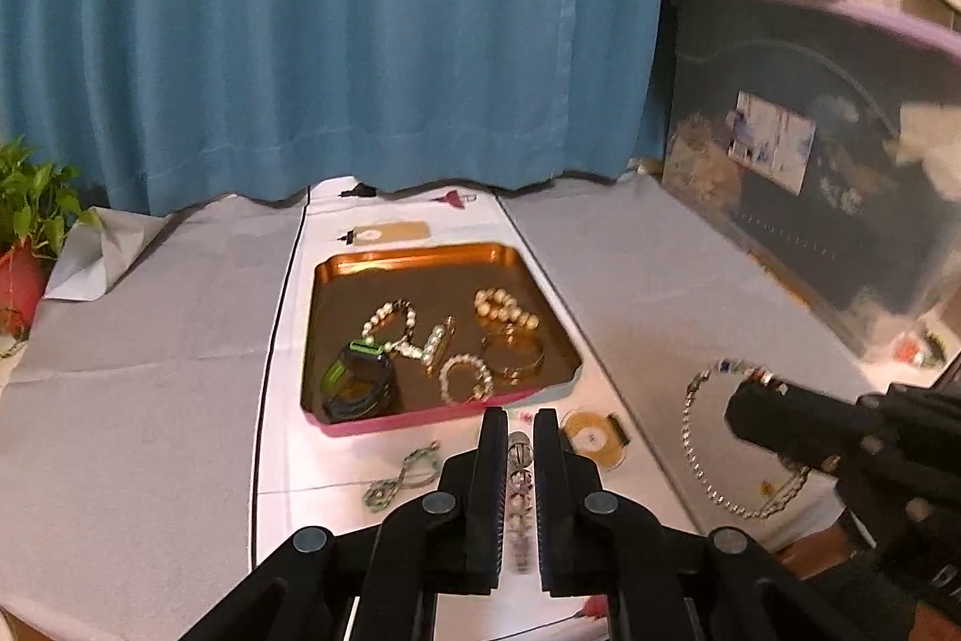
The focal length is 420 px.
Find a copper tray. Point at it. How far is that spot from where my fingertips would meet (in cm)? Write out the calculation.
Where the fingertips would meet: pixel (520, 421), depth ≈ 13.1 cm
Copper tray: pixel (439, 278), depth ≈ 49.9 cm
Forward = object depth − fingertip depth = 49.9 − 13.1 = 36.8 cm
Right of the fingertips ≈ -9.8 cm
Down from the fingertips ≈ -7.5 cm
Straight-line distance = √(forward² + right² + down²) = √(36.8² + (-9.8)² + (-7.5)²) = 38.8 cm
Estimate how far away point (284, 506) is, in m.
0.25
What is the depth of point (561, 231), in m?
0.61
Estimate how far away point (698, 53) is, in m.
0.59
